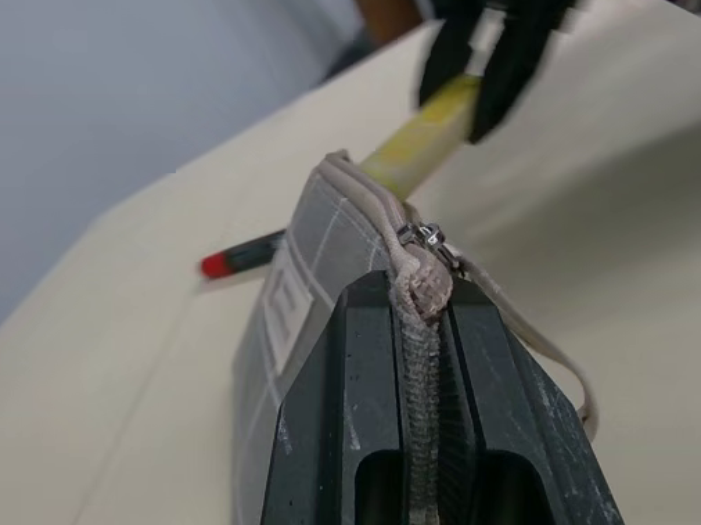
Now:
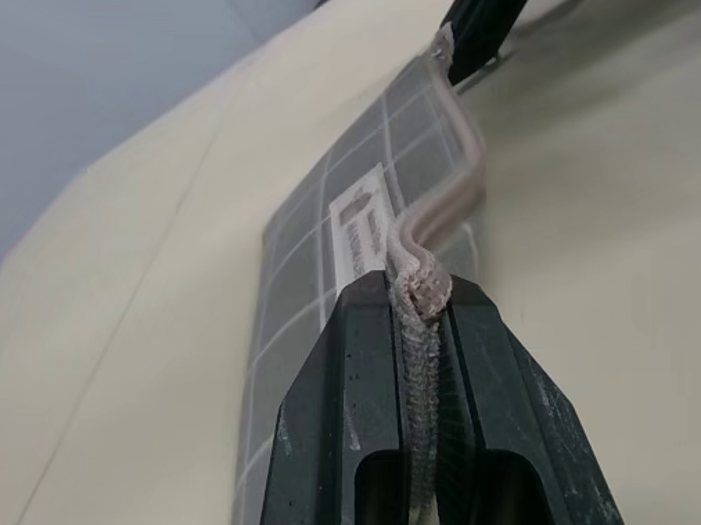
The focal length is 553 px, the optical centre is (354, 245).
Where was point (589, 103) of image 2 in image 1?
[611, 175]
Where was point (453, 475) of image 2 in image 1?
on the gripper
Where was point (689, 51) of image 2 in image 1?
[698, 134]
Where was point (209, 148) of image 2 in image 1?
[238, 196]
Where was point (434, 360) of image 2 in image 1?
on the gripper
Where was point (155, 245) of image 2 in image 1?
[189, 287]
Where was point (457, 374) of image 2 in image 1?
on the gripper
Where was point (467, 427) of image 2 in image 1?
on the gripper
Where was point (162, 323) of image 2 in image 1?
[204, 360]
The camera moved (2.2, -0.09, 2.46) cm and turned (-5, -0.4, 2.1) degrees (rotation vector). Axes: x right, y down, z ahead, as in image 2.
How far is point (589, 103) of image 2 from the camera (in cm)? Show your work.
Same point in image 1: (611, 175)
Lens distortion: small
Without the rotation = (611, 175) rotated by (5, 0.4, -2.1) degrees = (616, 115)
Disparity in x = 616 - 589 = 27 px
Pixels from centre = 616 - 354 = 262 px
Depth = (focal length × move right - pixels from centre × move ahead) / disparity = (553 × 2.2 - 262 × 2.46) / 27 = (1216.6 - 644.52) / 27 = 572.08 / 27 = 21.2 cm
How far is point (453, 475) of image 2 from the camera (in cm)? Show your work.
Same point in image 1: it moves with the camera, so can't triangulate
Estimated depth ≈ 6.6 cm
